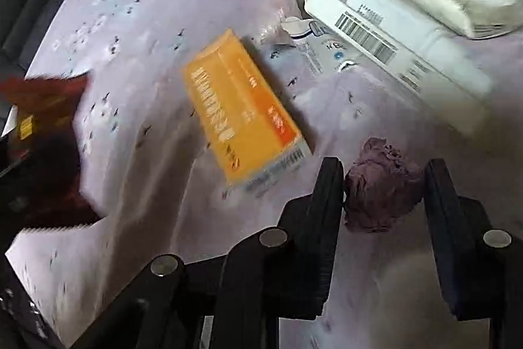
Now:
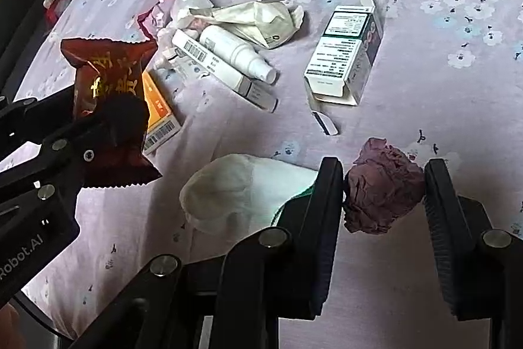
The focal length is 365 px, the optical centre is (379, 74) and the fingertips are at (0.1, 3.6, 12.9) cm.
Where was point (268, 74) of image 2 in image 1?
[490, 90]
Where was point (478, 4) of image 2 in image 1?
out of view
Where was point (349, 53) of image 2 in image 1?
out of view
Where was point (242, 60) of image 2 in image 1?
[443, 59]
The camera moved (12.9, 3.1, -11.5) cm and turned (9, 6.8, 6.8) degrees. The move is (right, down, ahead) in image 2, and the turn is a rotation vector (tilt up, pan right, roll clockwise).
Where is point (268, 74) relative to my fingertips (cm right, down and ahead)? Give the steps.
Match in image 1: (490, 90)
Lens distortion: small
Corrected for the turn = (490, 90) rotated by (-9, -6.8, -6.8) degrees = (450, 136)
Disparity in x = 450 - 268 = 182 px
Pixels from centre = 450 - 379 = 71 px
Depth = (focal length × move right - pixels from centre × move ahead) / disparity = (365 × 12.9 - 71 × (-11.5)) / 182 = (4708.5 - (-816.5)) / 182 = 5525 / 182 = 30.4 cm
Right of the camera ≈ -9.6 cm
Down from the camera ≈ 0.0 cm
From the fingertips = (right, down, depth) - fingertips = (-9.6, 0.0, 30.4) - (0.1, 3.6, 12.9) = (-9.7, -3.6, 17.5) cm
Between the fingers? no
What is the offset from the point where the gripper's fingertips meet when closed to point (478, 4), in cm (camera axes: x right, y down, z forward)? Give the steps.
Match in image 1: out of view, so can't triangulate
Depth ≈ 32.3 cm
Right of the camera ≈ 9.1 cm
Down from the camera ≈ -6.4 cm
From the fingertips = (right, down, depth) - fingertips = (9.1, -6.4, 32.3) - (0.1, 3.6, 12.9) = (9.0, -10.0, 19.4) cm
Between the fingers? no
